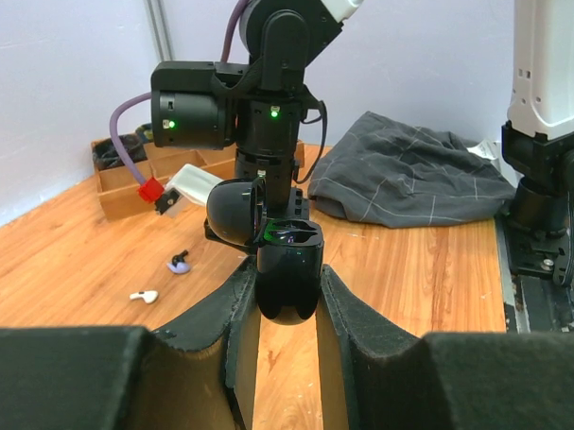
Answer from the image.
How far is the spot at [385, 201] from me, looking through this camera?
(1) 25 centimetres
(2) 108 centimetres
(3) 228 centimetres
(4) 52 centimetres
(4) 52 centimetres
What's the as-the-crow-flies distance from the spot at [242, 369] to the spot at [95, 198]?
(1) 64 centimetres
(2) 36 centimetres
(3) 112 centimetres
(1) 64 centimetres
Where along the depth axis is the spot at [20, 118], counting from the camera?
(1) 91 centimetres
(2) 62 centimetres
(2) 62 centimetres
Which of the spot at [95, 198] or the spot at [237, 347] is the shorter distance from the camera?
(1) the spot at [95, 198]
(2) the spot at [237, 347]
(2) the spot at [237, 347]
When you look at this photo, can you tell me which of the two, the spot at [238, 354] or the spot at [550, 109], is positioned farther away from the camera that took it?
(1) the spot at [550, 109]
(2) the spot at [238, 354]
(1) the spot at [550, 109]
